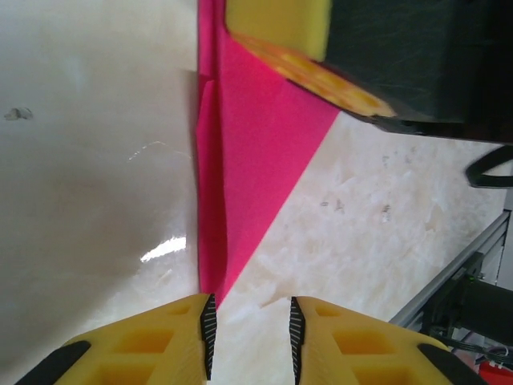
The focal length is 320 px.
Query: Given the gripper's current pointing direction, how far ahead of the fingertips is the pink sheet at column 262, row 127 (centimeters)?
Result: 5.8 centimeters.
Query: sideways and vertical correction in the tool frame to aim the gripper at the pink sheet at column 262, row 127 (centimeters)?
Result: Right 0.3 centimeters, up 4.0 centimeters.
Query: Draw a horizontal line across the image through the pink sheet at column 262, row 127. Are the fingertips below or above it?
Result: Below.
